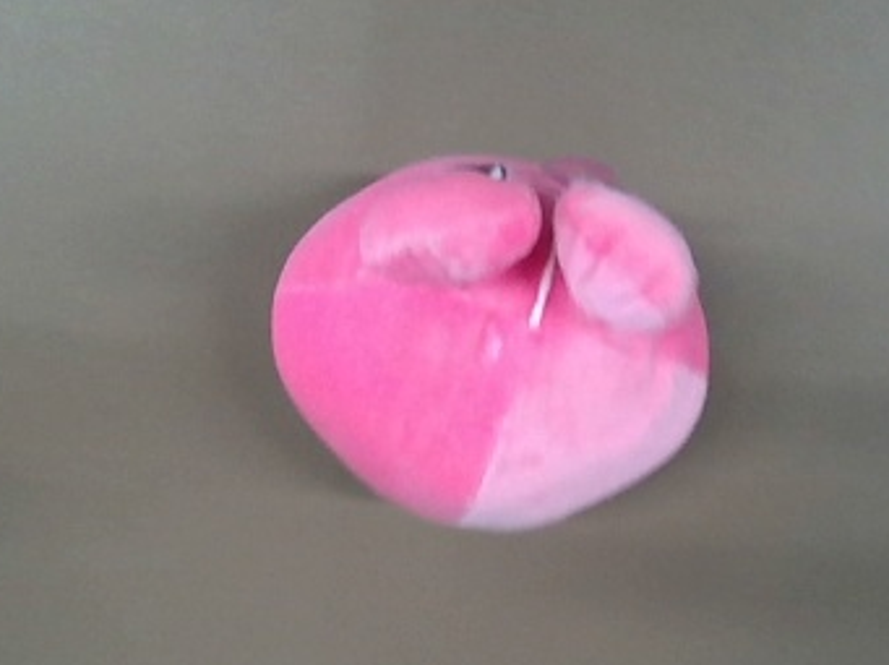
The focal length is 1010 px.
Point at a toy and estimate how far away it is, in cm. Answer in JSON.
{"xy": [491, 340], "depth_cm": 35.8}
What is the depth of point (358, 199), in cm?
39.9
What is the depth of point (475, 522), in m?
0.422
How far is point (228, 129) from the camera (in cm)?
47.6
